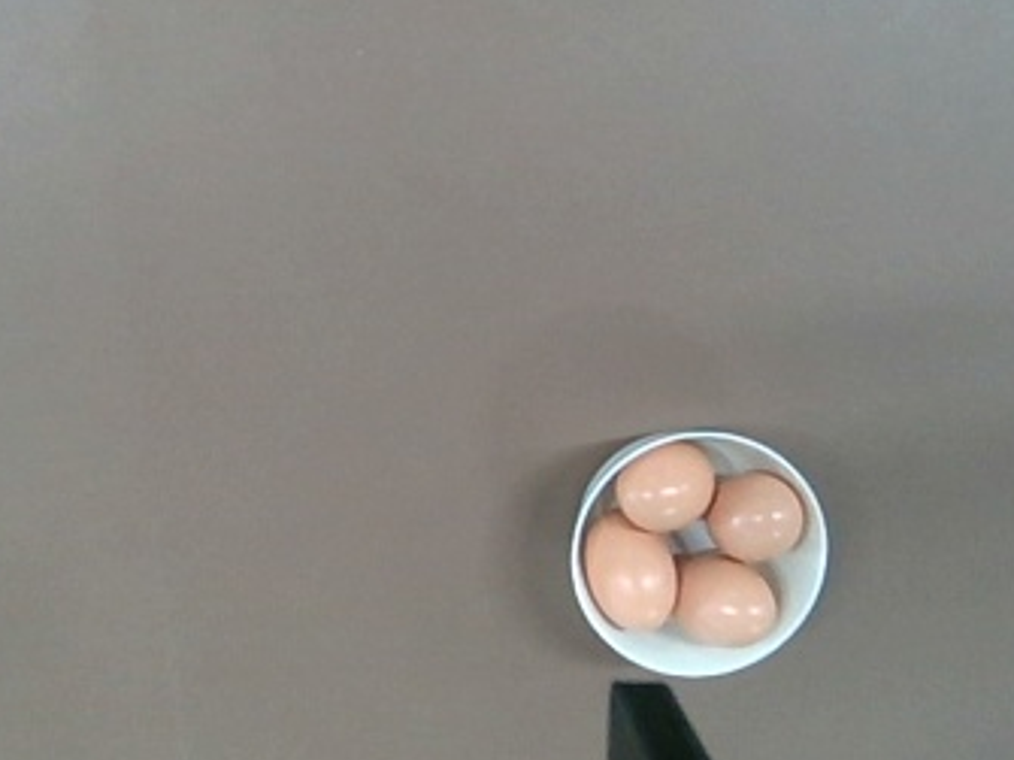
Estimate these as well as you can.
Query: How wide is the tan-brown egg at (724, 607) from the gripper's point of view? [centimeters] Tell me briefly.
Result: For the tan-brown egg at (724, 607), the width is 4.3 cm.
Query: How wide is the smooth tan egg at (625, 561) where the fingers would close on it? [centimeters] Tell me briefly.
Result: The width across the smooth tan egg at (625, 561) works out to 4.2 cm.
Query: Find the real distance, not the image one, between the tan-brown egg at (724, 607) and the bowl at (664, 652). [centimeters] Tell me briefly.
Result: The Euclidean distance from the tan-brown egg at (724, 607) to the bowl at (664, 652) measures 4.2 cm.
